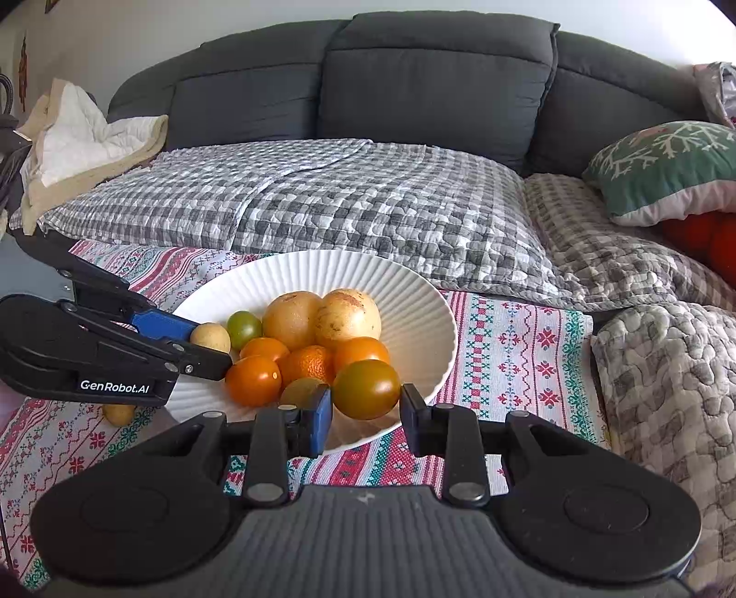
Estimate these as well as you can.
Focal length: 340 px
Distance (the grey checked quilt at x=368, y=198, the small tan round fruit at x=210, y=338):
10.3 inches
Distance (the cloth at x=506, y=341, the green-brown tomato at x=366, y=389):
6.6 inches
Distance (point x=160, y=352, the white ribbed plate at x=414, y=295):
7.3 inches
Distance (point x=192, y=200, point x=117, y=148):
36.9 inches
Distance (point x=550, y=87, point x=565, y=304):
25.6 inches
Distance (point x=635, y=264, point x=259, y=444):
13.5 inches
